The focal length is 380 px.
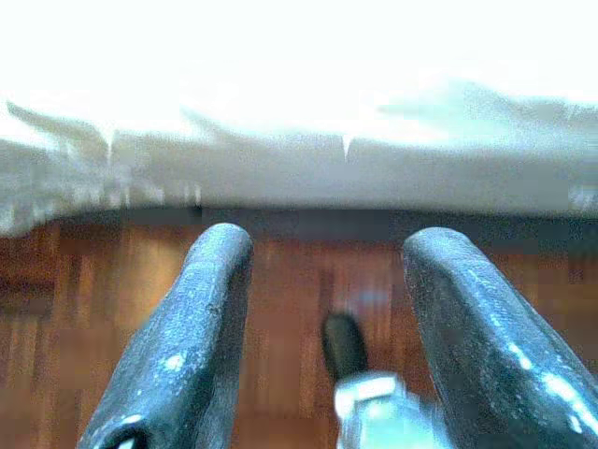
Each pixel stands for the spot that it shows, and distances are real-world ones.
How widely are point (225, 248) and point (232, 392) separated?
30 millimetres

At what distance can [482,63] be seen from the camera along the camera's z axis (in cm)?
24.4

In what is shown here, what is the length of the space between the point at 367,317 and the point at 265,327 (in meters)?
0.188

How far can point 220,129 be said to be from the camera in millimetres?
279

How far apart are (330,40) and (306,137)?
6.8 centimetres

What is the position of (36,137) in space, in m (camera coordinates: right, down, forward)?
(-0.210, -0.070, 0.295)

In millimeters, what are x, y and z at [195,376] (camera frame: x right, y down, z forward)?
(-16, 23, 56)

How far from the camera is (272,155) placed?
0.973 ft

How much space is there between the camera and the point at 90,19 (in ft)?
0.906

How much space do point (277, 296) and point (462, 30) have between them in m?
0.544

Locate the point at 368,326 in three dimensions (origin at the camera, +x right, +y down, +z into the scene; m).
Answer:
(0.122, 0.186, 0.681)

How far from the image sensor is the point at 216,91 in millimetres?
269

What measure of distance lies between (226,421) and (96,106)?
28.1 centimetres

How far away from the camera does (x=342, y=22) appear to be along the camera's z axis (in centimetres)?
25.8

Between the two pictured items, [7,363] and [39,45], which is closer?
[39,45]

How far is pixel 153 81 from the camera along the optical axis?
0.272 meters

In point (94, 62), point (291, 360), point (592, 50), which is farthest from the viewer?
point (291, 360)

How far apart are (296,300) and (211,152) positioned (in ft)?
1.475

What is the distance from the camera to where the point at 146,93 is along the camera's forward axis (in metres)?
0.274

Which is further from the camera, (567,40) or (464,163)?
(464,163)

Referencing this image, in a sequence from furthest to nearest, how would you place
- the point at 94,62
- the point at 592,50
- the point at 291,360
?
the point at 291,360, the point at 94,62, the point at 592,50

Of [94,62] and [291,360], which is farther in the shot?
[291,360]

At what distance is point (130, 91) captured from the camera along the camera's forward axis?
27.4 cm
